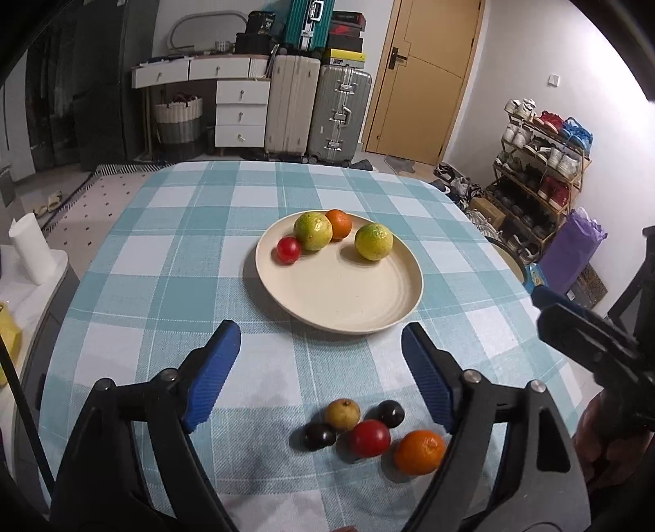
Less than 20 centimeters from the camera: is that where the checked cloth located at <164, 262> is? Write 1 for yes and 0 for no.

0

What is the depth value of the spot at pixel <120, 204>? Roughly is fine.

about 104 centimeters

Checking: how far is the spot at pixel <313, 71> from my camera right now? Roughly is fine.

about 128 centimeters

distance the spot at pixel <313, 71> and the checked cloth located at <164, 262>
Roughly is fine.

about 155 centimeters

